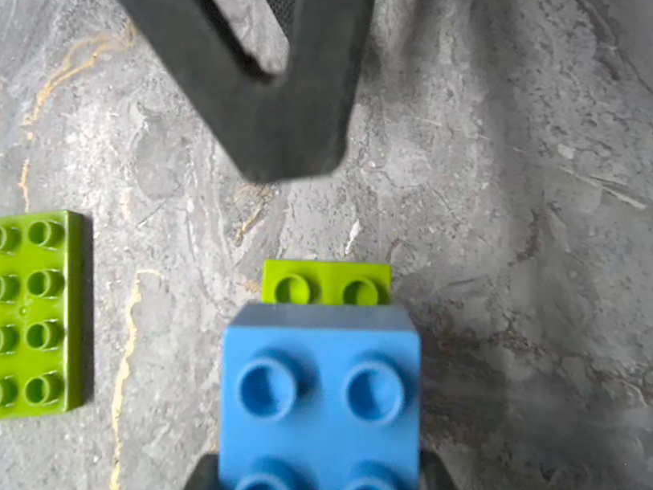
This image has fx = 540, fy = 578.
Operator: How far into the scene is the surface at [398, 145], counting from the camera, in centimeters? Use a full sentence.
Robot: The surface at [398, 145] lies at roughly 19.1 centimeters from the camera.
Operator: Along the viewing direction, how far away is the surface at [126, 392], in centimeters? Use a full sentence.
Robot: From the lens, the surface at [126, 392] is about 19.2 centimeters away.
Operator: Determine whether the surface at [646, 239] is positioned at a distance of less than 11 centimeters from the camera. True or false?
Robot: False
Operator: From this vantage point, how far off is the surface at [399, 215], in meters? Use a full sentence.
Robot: The depth of the surface at [399, 215] is 0.189 meters.
